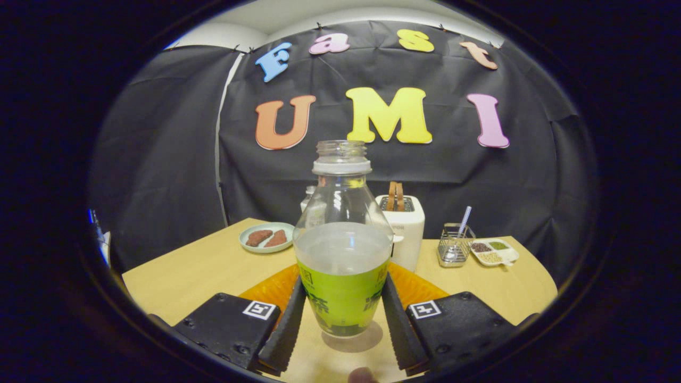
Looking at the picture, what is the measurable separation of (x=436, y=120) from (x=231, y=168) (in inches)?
39.11

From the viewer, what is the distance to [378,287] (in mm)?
102

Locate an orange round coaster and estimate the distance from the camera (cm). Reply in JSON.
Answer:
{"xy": [268, 290], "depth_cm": 9.0}

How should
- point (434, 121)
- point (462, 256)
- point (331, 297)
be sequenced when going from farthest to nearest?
point (434, 121) > point (462, 256) > point (331, 297)

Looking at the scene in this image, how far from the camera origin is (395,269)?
125 mm

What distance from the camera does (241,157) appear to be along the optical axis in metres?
0.71

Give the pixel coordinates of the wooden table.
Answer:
[201, 266]

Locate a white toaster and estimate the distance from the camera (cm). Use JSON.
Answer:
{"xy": [406, 228], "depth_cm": 32.4}

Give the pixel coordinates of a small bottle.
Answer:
(307, 199)

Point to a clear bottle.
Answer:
(342, 234)

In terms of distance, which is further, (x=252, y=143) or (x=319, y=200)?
(x=252, y=143)

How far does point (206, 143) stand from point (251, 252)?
745mm

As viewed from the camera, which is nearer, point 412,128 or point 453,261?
point 453,261

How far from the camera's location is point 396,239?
0.33 m

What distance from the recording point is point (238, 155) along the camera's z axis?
70.8 cm

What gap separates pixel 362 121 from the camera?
593 mm

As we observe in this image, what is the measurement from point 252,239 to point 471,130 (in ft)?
3.00

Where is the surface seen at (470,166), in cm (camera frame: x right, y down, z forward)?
(47.0, -12.2, 51.1)

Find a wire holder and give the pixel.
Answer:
(453, 247)

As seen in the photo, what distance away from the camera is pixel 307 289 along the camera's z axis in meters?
0.10

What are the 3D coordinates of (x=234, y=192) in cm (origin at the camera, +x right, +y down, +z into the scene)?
(-59.6, -1.3, 78.1)

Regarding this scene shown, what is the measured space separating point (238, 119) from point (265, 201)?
1.776ft

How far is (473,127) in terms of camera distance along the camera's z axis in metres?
0.47
